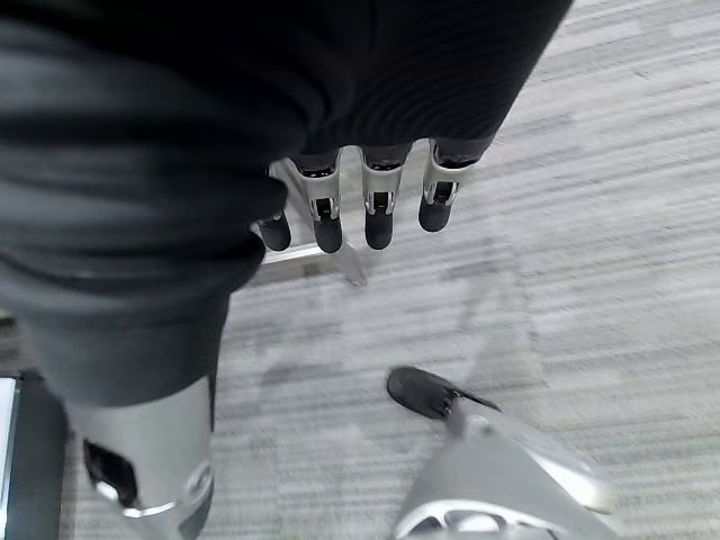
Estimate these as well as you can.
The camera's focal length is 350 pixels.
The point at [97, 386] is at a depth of 2 in.
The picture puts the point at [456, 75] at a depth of 3 in.
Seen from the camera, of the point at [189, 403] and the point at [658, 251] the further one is the point at [658, 251].
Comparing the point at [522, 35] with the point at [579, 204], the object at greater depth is the point at [579, 204].
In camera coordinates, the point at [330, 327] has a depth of 26 in.
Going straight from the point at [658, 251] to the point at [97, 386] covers 29 in.
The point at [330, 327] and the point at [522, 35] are 24 in apart.
